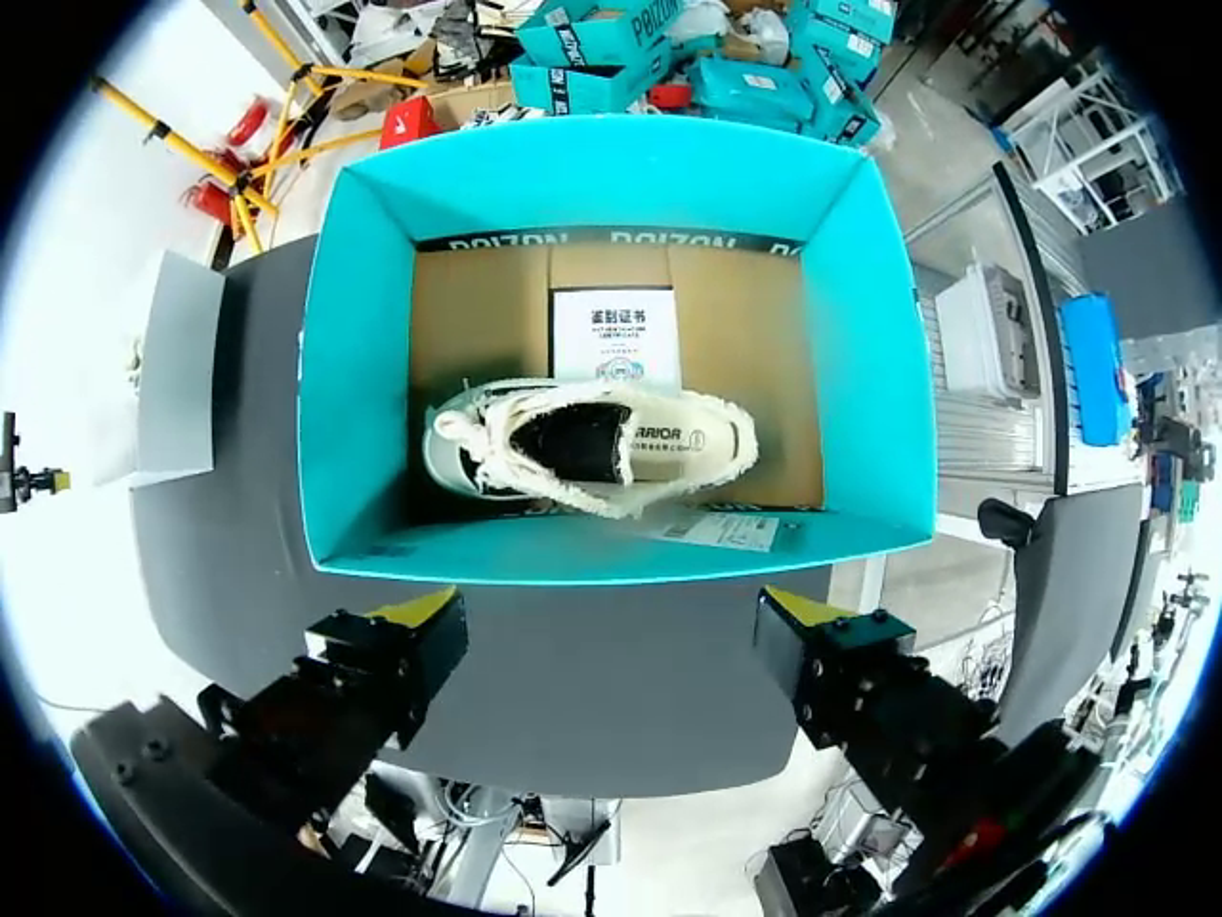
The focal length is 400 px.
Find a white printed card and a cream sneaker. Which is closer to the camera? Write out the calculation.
White printed card: at (615, 331), depth ≈ 34.6 cm
Cream sneaker: at (594, 446), depth ≈ 27.2 cm
Depths: 27.2 < 34.6
Closer to the camera: cream sneaker
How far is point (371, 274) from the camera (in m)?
0.260
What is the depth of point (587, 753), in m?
0.353
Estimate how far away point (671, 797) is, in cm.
36.0
